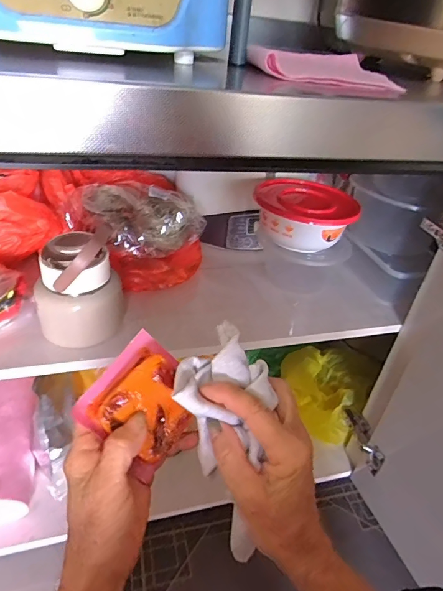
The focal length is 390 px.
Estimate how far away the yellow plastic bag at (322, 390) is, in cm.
87.3
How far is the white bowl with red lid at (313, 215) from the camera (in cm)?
64.0
